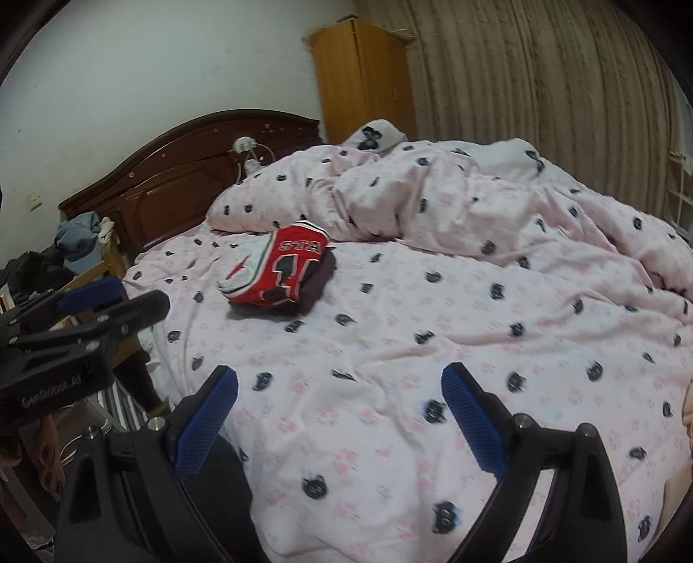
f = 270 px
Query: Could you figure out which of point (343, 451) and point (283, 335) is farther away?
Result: point (283, 335)
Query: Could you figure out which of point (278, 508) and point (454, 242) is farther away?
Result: point (454, 242)
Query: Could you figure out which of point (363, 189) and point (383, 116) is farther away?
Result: point (383, 116)
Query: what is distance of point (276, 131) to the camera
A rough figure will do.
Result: 149 centimeters
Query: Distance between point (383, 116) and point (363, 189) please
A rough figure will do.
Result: 144 centimeters
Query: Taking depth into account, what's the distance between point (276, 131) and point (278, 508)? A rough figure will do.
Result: 184 centimeters
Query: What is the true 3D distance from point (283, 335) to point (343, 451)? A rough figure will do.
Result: 21 centimeters
